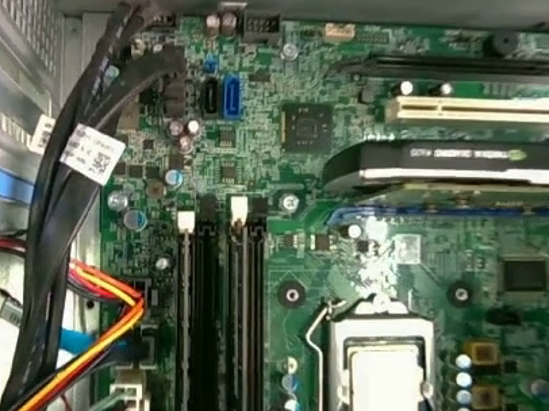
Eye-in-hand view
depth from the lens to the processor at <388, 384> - 0.228m
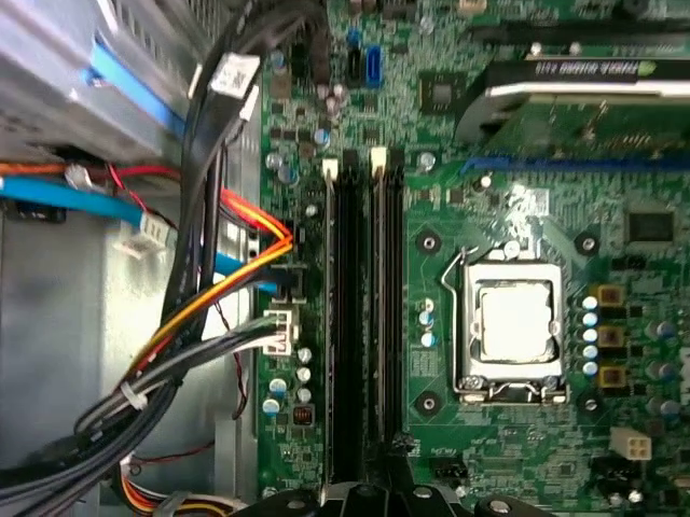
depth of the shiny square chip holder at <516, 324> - 0.193m
